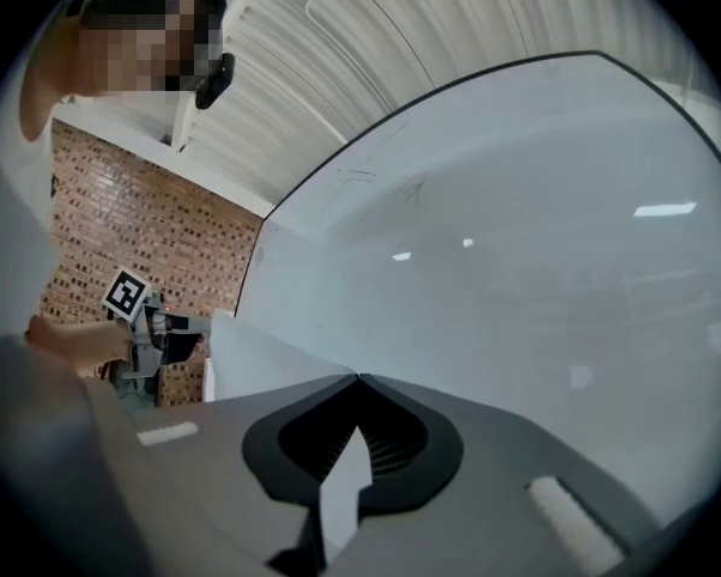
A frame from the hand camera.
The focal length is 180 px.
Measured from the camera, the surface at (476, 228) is 148 mm away.
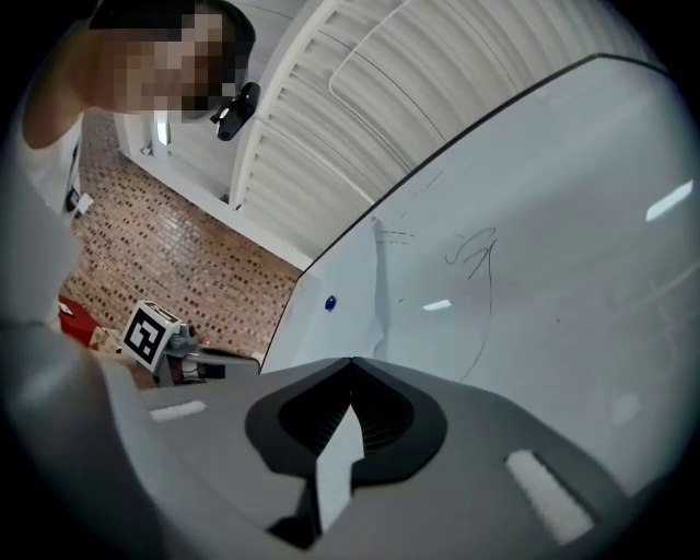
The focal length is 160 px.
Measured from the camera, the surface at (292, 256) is 2078 mm away.
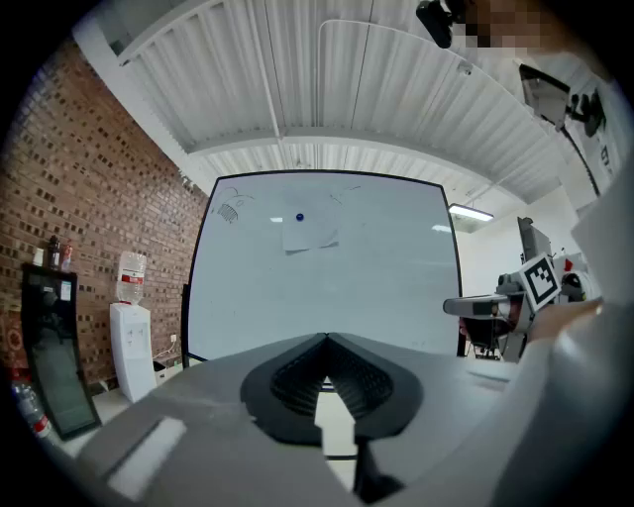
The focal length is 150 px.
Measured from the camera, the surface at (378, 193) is 581 mm away.
